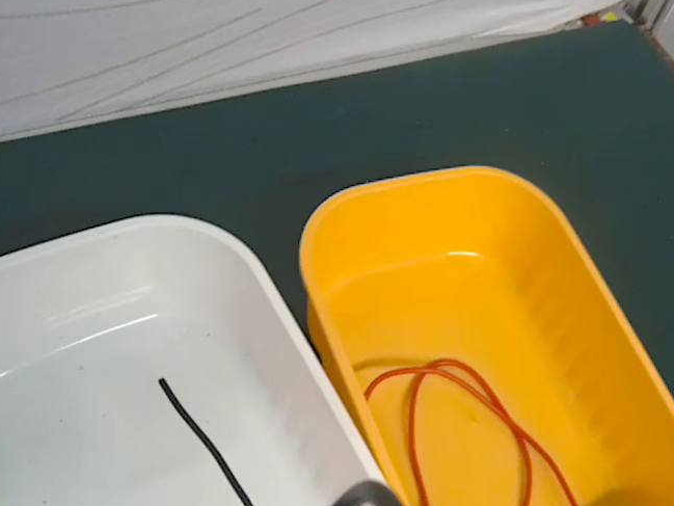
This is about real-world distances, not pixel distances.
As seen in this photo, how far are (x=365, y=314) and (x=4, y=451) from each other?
19.2 cm

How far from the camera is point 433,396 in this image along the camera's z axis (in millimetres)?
395

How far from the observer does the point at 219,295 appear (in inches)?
14.62

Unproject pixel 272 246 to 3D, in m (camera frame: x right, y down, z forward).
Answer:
(-0.036, -0.001, 0.445)

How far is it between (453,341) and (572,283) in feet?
0.258

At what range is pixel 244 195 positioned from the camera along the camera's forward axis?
463mm

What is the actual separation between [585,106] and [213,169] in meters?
0.305

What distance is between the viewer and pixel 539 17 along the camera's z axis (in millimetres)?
641

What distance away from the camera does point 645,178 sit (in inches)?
21.11

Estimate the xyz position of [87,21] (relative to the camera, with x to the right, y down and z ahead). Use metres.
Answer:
(-0.138, -0.121, 0.456)

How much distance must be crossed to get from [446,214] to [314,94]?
0.496ft

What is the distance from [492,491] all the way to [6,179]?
1.056ft

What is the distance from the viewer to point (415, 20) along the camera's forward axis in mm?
581

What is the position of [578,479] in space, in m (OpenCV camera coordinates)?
(0.141, 0.123, 0.377)

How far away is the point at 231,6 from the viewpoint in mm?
494

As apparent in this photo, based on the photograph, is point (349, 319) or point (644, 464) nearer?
point (644, 464)

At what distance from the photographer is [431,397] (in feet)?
1.294

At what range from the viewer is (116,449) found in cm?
35.4

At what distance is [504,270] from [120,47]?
0.885 ft
